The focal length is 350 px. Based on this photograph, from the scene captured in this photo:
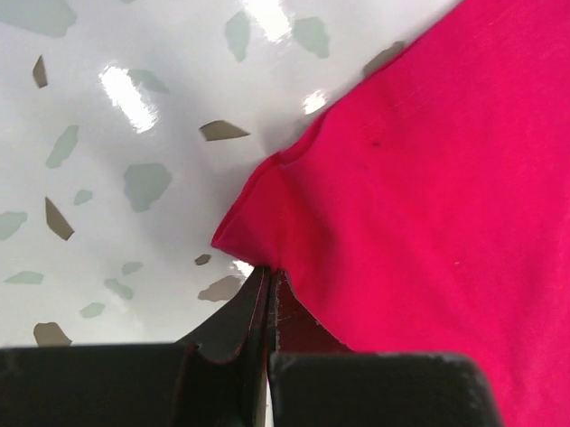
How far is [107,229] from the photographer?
0.479 ft

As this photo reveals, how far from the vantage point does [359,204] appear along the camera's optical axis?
0.153 metres

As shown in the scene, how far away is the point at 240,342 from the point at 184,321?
103 mm

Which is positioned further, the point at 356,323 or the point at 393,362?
the point at 356,323

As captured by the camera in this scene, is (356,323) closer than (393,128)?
No

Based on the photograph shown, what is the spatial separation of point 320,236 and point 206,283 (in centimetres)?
5.6

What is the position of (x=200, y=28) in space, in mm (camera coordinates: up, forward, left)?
(66, 126, 30)

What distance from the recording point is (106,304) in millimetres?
158

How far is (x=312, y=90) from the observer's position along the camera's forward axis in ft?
0.453

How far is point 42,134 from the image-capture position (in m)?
0.130

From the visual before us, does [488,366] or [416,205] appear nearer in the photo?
[416,205]

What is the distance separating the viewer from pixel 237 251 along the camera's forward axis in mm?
156

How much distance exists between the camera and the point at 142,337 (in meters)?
0.166

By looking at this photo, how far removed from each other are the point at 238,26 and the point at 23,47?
0.073m

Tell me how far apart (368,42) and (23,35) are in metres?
0.121

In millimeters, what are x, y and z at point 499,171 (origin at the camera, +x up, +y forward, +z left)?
(19, 161, -100)

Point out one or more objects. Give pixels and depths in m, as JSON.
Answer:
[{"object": "red shirt", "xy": [430, 221], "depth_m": 0.164}, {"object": "table", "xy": [104, 159], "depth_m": 0.136}]

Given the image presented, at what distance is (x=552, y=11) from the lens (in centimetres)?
13.9
